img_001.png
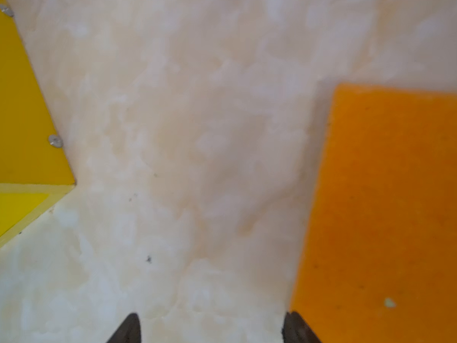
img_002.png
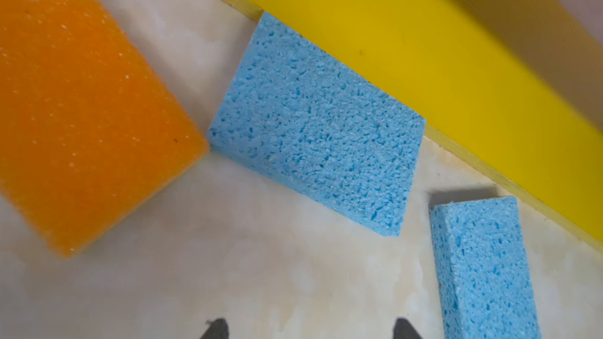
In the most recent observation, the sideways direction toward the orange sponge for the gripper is left.
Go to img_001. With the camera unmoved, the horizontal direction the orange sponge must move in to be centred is left.
